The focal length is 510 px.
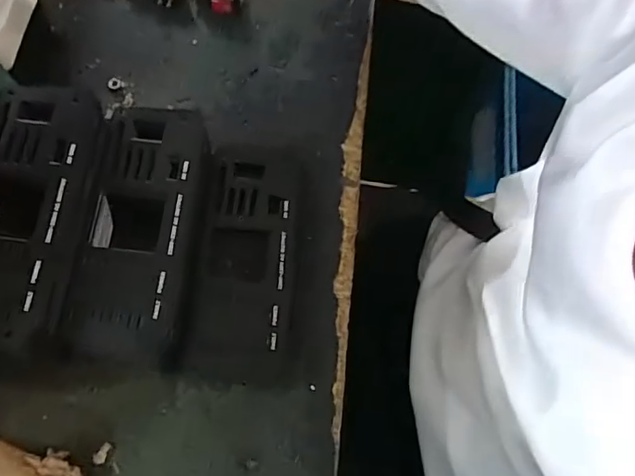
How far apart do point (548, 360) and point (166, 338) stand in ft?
0.64

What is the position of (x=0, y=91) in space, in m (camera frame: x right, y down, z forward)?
(-0.180, -0.083, 0.280)

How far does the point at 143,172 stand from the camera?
0.29 meters

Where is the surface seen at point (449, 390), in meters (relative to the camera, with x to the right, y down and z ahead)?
(0.101, 0.118, 0.406)

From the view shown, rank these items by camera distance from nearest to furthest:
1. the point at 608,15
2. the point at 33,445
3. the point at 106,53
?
the point at 608,15, the point at 33,445, the point at 106,53

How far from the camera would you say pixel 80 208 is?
267 millimetres

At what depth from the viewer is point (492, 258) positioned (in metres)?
0.40

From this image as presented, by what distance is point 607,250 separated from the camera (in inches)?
10.11

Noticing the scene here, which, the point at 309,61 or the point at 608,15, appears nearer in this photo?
the point at 608,15

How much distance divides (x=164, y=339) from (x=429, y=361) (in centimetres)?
23.3

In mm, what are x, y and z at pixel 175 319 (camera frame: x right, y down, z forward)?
(-76, 44, 270)

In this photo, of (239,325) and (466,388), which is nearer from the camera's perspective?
(239,325)

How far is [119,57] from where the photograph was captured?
35.7 cm

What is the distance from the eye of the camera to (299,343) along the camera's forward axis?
301 mm

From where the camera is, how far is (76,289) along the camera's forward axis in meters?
0.26

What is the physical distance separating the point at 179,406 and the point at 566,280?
220 mm

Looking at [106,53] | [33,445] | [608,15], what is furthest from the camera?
[106,53]

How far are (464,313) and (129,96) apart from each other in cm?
29.9

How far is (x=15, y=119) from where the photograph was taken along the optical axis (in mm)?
276

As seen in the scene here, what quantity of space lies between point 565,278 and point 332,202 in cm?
14.1

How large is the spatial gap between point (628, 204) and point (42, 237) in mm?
287

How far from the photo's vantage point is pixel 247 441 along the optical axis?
288 mm

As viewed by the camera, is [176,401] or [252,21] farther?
[252,21]
